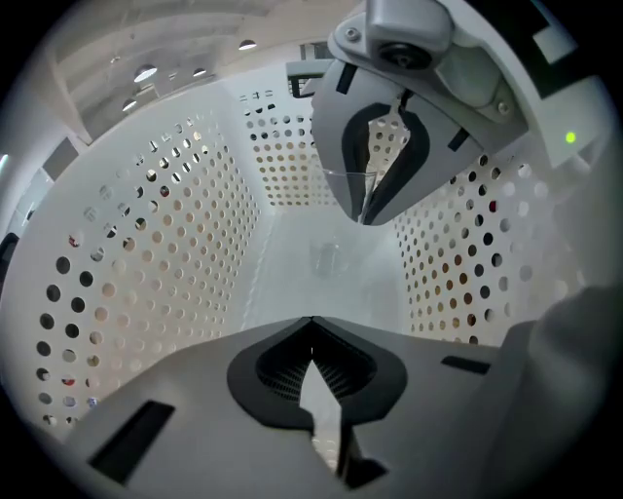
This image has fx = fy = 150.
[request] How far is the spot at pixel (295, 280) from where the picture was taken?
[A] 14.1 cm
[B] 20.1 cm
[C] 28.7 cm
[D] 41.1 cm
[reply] B
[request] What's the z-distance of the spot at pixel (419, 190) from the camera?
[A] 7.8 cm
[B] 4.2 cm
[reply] A
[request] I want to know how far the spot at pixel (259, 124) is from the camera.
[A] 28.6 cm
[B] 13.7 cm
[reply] B
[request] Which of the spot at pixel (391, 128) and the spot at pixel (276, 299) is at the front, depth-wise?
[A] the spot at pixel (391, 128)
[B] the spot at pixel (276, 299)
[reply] A
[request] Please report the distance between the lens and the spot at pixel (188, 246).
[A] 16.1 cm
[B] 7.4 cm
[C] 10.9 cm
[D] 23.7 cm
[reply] C
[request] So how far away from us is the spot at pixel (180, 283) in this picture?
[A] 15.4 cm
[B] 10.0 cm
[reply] B
